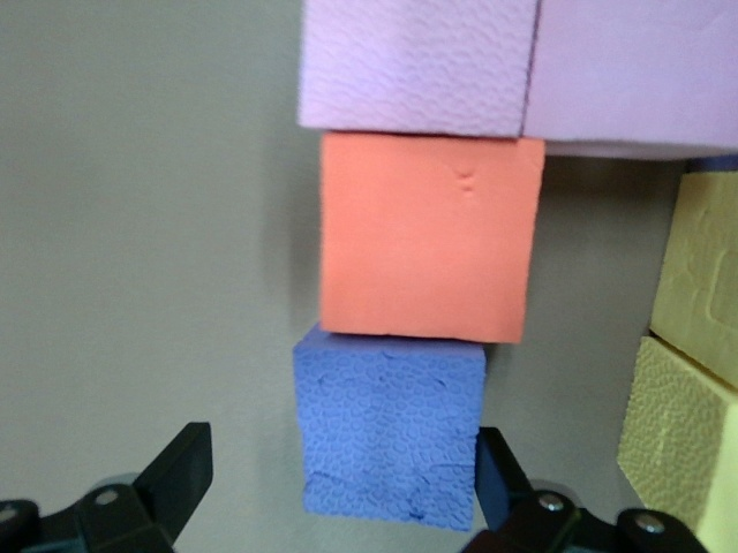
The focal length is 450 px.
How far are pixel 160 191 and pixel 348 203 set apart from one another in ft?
0.369

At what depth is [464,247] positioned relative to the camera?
0.127 metres

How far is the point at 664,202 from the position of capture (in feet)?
0.561

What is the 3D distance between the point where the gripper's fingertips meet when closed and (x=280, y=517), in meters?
0.093

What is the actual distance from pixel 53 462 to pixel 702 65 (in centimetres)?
32.2

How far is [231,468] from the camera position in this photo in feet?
0.736

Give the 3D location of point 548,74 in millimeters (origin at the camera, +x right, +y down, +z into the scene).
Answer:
(45, -53, 114)

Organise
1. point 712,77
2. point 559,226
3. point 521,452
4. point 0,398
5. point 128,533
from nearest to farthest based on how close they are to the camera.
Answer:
point 128,533, point 712,77, point 559,226, point 521,452, point 0,398

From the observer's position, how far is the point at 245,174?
19.0cm

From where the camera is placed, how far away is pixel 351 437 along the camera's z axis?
5.51 inches

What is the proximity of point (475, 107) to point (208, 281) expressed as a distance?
0.142m

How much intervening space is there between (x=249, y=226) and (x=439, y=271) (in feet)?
0.331

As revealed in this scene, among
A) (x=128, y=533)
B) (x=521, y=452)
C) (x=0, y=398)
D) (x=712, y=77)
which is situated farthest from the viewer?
(x=0, y=398)

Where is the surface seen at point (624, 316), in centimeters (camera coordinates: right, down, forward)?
(10.3, 1.4, 18.2)

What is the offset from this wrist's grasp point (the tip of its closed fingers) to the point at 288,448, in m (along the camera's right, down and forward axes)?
(-0.031, 0.019, 0.053)

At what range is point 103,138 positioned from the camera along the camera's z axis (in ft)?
0.640

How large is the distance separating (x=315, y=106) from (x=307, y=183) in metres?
0.069

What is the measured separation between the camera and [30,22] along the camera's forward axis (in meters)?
0.188

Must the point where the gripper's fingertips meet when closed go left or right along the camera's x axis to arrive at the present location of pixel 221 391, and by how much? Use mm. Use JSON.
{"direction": "left", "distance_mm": 62}

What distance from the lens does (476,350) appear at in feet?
0.439

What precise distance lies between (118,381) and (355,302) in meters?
0.157

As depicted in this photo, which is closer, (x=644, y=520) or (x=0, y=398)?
(x=644, y=520)

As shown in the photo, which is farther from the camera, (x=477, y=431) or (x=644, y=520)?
(x=477, y=431)

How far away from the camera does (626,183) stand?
171 mm

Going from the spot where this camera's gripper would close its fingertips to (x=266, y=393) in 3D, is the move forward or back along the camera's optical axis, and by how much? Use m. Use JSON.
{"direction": "forward", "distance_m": 0.048}

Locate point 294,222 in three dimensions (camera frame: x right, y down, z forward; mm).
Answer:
(-33, -25, 192)

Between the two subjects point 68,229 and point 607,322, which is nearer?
point 607,322
